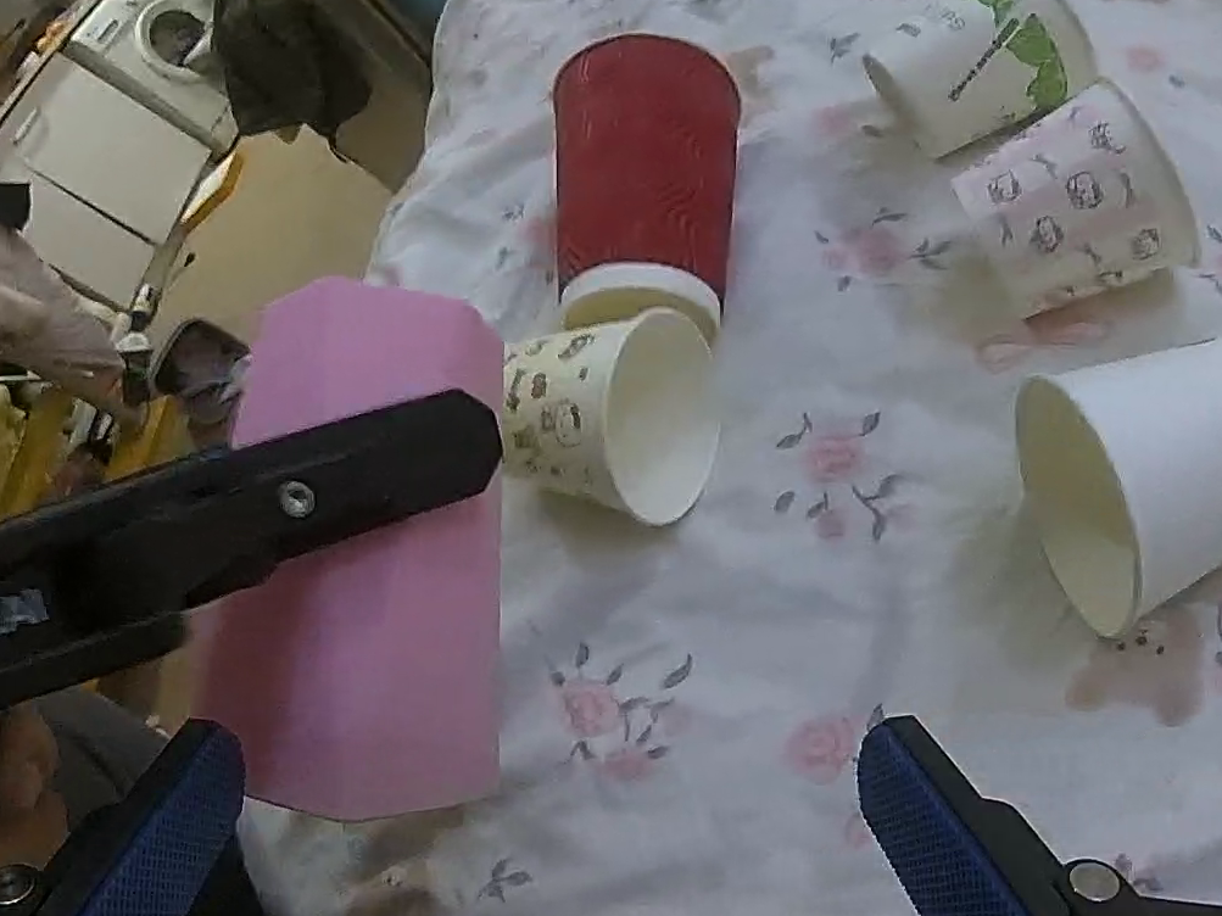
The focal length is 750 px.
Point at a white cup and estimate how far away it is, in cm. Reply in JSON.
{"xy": [611, 413], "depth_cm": 22.2}
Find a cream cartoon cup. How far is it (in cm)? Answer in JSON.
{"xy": [995, 56], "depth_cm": 19.9}
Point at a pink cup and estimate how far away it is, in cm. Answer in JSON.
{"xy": [352, 671], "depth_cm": 11.4}
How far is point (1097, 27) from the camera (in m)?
0.223
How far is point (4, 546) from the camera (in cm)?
6.4
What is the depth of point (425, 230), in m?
0.371
